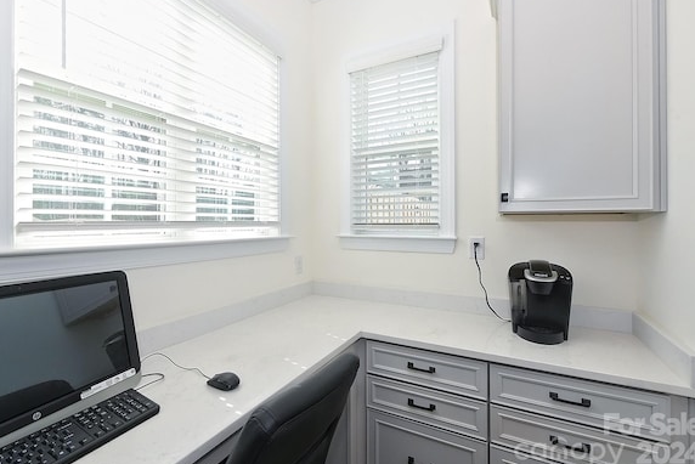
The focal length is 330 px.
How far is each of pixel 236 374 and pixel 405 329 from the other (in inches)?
32.5

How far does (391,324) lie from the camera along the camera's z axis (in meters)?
1.72

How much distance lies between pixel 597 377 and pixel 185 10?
2245mm

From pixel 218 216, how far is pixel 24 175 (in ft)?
2.50

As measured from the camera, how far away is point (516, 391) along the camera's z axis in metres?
1.33

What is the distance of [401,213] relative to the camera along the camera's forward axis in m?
2.11

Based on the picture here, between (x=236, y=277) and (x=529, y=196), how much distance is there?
1.48 meters

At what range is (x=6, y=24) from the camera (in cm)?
95

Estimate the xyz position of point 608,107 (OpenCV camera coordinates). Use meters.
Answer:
(1.04, -0.50, 1.34)

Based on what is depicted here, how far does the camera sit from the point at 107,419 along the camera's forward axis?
868mm

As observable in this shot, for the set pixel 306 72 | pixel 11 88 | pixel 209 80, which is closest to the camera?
pixel 11 88

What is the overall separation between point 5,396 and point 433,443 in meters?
1.50

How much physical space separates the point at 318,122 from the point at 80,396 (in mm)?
2003

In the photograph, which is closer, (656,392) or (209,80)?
(656,392)

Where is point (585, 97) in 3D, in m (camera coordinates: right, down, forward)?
(0.98, -0.55, 1.38)

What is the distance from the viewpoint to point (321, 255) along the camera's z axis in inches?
94.7

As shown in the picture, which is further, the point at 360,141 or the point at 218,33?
the point at 360,141

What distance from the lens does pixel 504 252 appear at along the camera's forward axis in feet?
6.04

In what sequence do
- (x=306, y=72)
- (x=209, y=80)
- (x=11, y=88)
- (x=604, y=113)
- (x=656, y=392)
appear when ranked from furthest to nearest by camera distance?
(x=306, y=72), (x=209, y=80), (x=604, y=113), (x=656, y=392), (x=11, y=88)

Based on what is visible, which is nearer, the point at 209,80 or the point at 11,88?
the point at 11,88

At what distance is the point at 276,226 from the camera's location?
2.08 meters

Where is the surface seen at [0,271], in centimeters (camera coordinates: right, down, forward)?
(-100, 11, 94)

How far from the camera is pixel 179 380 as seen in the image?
1126 millimetres
